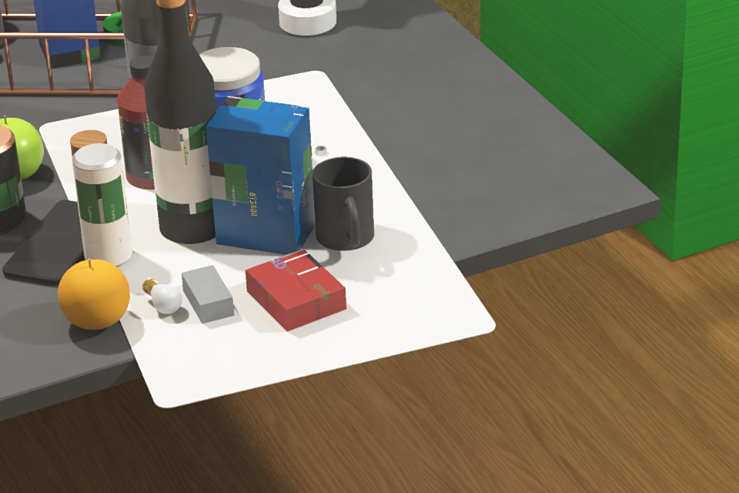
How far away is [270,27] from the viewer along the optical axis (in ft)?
9.118

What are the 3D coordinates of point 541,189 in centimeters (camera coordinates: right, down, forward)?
(19.9, -6.6, 242.6)

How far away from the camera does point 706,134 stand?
3252 mm

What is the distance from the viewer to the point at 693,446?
117.26 inches

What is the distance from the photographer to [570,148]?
8.199ft

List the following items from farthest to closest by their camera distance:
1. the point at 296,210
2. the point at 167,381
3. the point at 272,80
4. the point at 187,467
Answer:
the point at 187,467
the point at 272,80
the point at 296,210
the point at 167,381

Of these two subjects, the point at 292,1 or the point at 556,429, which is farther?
the point at 556,429

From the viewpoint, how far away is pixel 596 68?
3.414 meters

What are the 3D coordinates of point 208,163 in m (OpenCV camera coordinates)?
(-0.176, -0.091, 2.309)

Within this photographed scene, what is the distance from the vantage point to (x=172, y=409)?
308.9 cm

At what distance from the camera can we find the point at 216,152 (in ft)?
7.482

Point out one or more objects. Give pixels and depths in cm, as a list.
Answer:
- mug [343,203]: 229.7 cm
- bulb [163,296]: 222.4 cm

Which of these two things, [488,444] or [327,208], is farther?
[488,444]

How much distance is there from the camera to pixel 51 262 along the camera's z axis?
2.319 m

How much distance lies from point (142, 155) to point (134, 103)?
66mm

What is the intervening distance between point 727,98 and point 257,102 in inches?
45.27

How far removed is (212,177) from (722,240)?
1316 millimetres

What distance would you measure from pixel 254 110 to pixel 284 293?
0.213 meters
